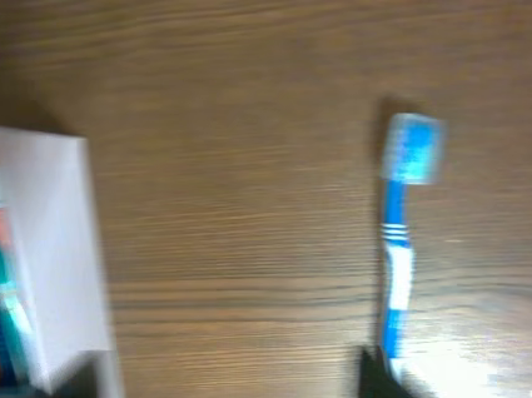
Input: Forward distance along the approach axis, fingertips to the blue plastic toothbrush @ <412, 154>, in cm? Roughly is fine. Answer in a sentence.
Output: The forward offset of the blue plastic toothbrush @ <412, 154> from the gripper's fingertips along the gripper's pointing direction is 14 cm.
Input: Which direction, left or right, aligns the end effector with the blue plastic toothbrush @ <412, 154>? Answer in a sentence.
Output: Horizontally, the blue plastic toothbrush @ <412, 154> is offset from the gripper to the right.
